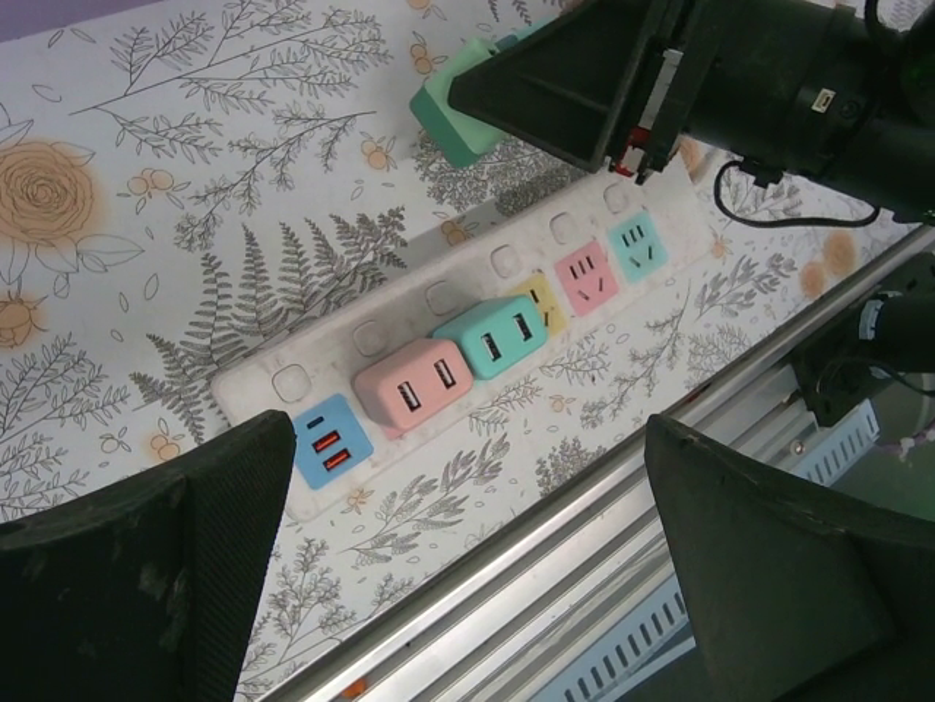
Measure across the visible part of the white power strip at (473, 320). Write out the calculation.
True span ≈ 7.5 cm
Endpoints: (436, 261), (512, 382)
Span in the image = sqrt((512 - 436)^2 + (382 - 261)^2) = 143 px
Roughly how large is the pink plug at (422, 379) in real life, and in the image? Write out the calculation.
True span ≈ 4.8 cm
Endpoints: (366, 412), (462, 356)
Span in the image = sqrt((462 - 366)^2 + (412 - 356)^2) = 111 px
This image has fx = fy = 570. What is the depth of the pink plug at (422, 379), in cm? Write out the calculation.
Distance = focal length * true span / span in the image = 570 * 4.8 / 111 = 24.6 cm
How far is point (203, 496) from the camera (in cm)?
9.8
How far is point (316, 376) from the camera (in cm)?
26.3
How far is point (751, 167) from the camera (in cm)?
23.8
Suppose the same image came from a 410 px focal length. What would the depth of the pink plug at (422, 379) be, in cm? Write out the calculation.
Distance = focal length * true span / span in the image = 410 * 4.8 / 111 = 17.7 cm
